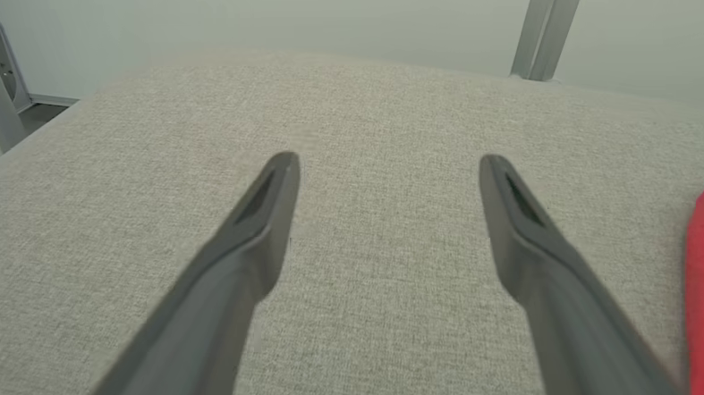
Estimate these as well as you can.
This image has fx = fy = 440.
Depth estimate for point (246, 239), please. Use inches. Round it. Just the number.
3
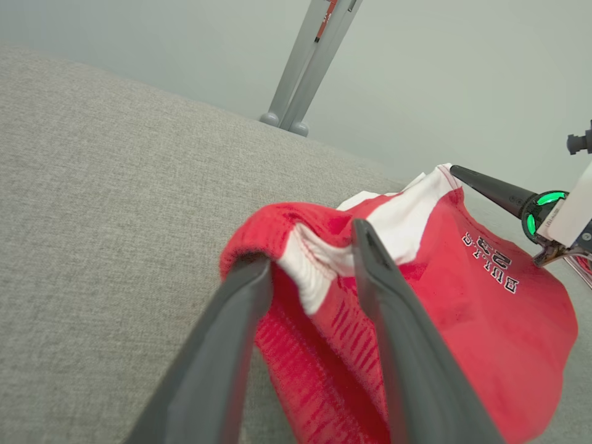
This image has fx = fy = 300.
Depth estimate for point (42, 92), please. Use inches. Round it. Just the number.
8
